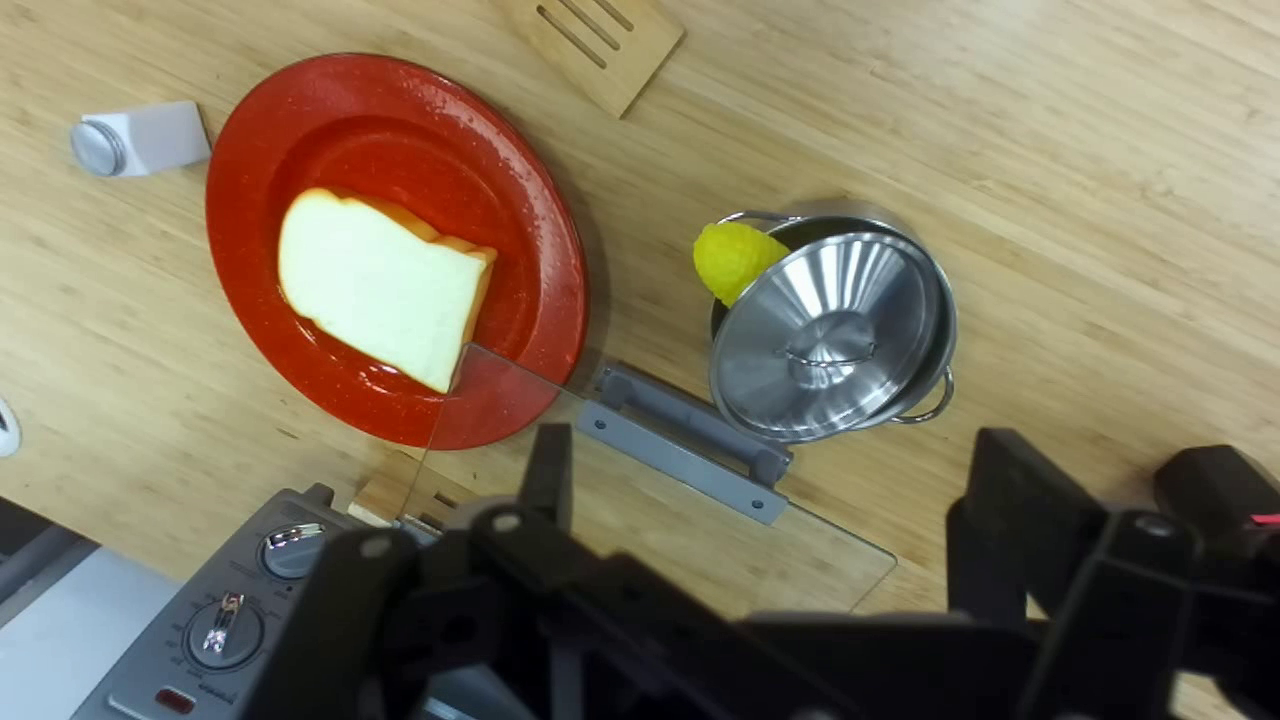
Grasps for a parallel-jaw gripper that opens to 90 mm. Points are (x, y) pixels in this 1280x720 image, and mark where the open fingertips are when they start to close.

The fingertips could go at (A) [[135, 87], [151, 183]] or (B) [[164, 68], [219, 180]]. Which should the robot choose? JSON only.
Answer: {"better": "A", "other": "misses"}

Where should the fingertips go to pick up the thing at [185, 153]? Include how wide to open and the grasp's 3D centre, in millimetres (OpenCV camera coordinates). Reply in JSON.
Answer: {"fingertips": [[87, 94], [198, 188]], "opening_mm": 79, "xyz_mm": [-301, -134, 446]}

